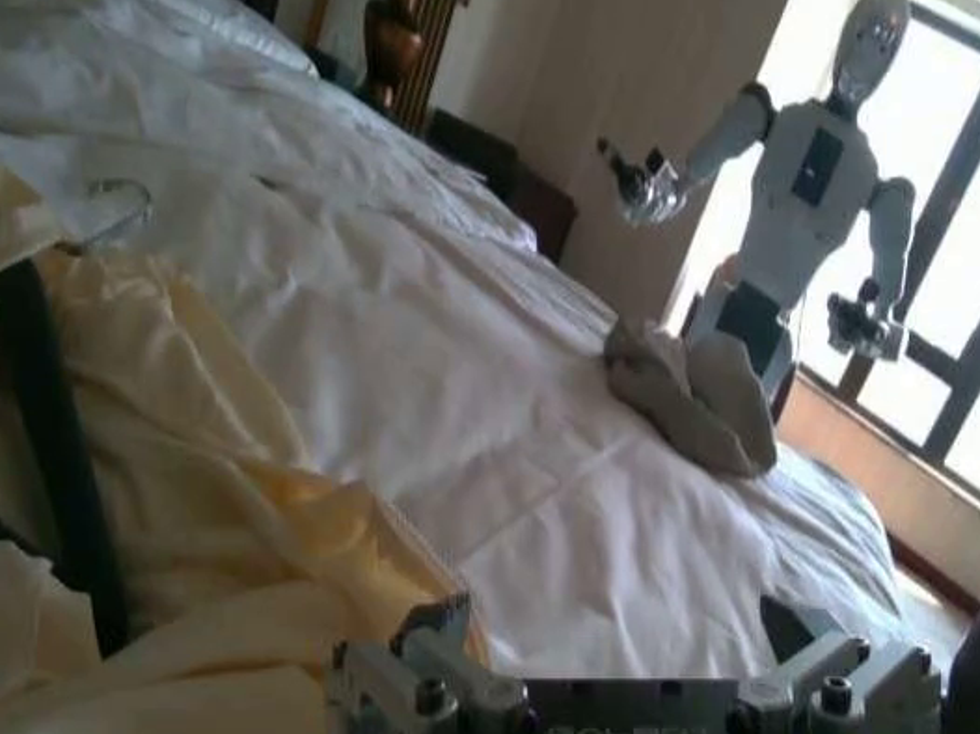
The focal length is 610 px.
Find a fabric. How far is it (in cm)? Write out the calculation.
Position in the image: (651, 377)
Opposite edges: (609, 386), (768, 411)
Apparent size = sqrt((768 - 609)^2 + (411 - 386)^2) = 161 px
True size: about 29.0 cm
Distance = focal length * true size / apparent size = 610 * 29.0 / 161 = 109.9 cm
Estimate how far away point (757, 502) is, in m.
0.96
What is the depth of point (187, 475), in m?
0.36
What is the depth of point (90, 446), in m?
0.37
